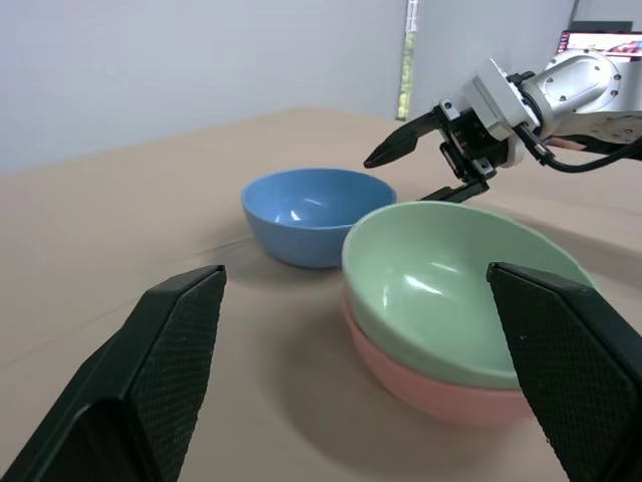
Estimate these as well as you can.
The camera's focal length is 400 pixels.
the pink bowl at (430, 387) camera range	6.9 inches
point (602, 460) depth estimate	2.4 inches
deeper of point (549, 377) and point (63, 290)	point (63, 290)
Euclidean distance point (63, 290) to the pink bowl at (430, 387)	11.5 inches
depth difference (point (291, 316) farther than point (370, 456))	3.5 inches
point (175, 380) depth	2.7 inches
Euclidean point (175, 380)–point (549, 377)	2.7 inches
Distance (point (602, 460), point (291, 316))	9.0 inches
